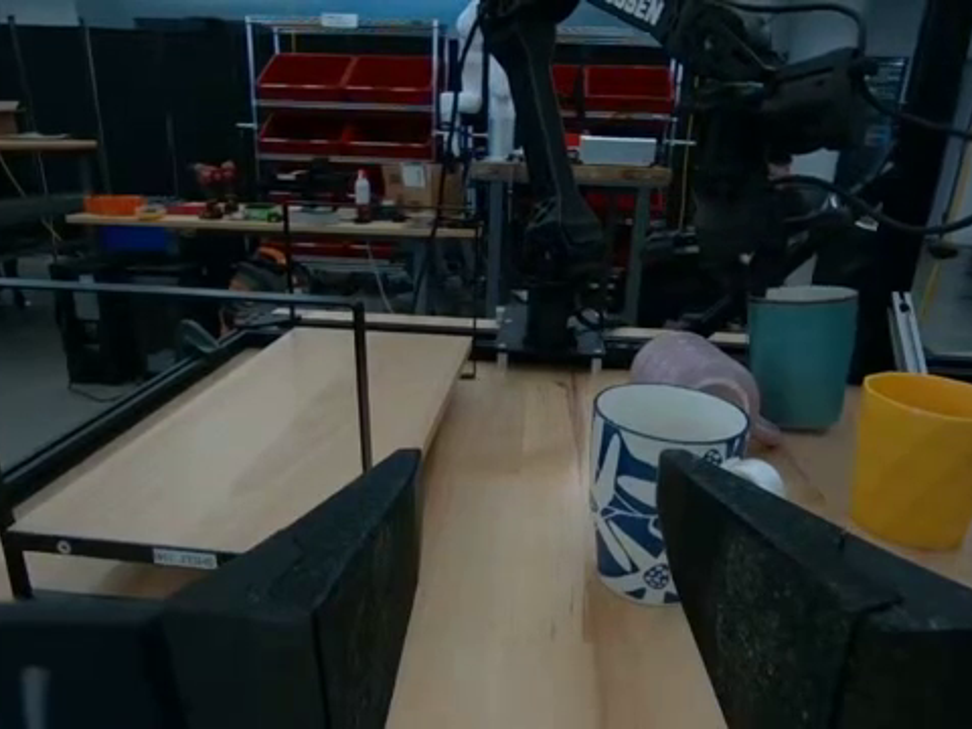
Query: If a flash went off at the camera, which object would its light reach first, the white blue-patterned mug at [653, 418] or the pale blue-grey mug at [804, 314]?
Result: The white blue-patterned mug
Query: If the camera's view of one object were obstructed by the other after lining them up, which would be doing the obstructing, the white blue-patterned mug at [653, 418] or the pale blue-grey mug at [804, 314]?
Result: The white blue-patterned mug
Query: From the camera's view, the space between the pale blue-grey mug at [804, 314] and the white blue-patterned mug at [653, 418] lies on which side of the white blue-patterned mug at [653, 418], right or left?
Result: Right
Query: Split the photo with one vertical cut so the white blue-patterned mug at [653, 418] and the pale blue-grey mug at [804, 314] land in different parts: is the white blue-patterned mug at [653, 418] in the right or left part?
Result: Left
